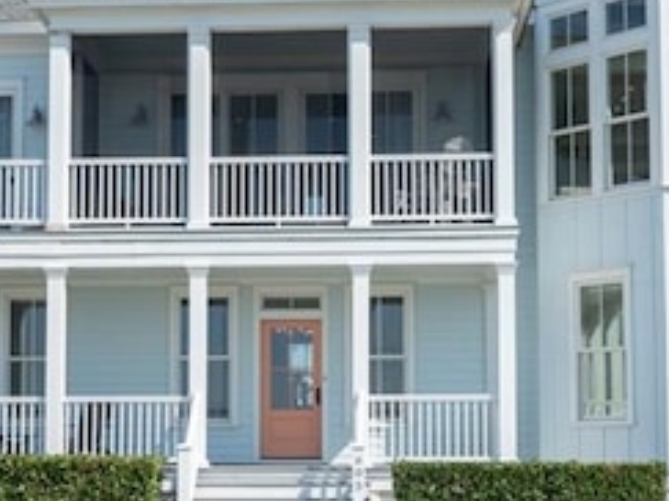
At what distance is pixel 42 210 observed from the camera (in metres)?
22.4

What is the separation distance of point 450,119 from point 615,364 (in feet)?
15.8

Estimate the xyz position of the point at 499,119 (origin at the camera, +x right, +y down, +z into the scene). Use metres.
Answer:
(2.29, -1.82, 20.75)

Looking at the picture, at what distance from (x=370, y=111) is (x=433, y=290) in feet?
9.96

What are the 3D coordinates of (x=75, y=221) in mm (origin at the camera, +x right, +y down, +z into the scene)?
(-3730, -417, 21466)

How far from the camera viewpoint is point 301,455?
75.6 feet

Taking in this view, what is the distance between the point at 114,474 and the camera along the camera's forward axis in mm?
18785

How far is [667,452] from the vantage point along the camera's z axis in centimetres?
2075

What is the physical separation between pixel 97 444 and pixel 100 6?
250 inches

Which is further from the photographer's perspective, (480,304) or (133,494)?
(480,304)

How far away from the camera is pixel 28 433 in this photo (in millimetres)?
21909

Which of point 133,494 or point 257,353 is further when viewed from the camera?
point 257,353

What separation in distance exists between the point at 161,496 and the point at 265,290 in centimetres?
426

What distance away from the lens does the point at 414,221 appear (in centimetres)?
2130

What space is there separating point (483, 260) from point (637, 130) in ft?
10.2

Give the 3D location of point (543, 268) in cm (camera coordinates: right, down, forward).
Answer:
(319, 27, 2277)

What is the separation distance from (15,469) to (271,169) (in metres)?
6.32

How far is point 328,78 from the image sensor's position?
24.1 meters

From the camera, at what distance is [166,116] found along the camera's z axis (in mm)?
24080

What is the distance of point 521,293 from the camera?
23.1 metres
